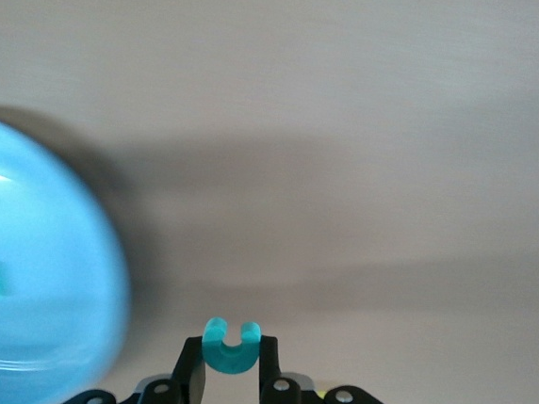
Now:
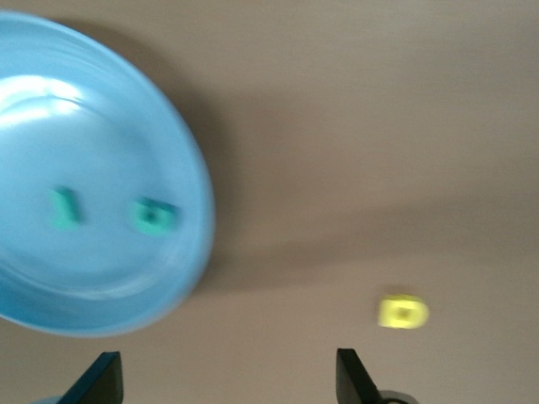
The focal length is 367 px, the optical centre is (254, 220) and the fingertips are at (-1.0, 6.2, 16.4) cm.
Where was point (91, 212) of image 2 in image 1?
[17, 282]
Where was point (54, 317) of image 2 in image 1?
out of view
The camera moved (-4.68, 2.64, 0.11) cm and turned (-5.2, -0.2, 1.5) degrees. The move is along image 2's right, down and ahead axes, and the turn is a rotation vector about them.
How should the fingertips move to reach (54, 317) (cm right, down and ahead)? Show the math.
Match in image 1: out of view, so can't triangulate
Depth ≈ 25.6 cm
Right of the camera ≈ -14.2 cm
Down from the camera ≈ 6.9 cm
Offset = (right, down, depth) − fingertips = (-14.2, 6.9, 25.6) − (-1.0, 6.2, 16.4) = (-13.2, 0.7, 9.2) cm
Between the fingers? no
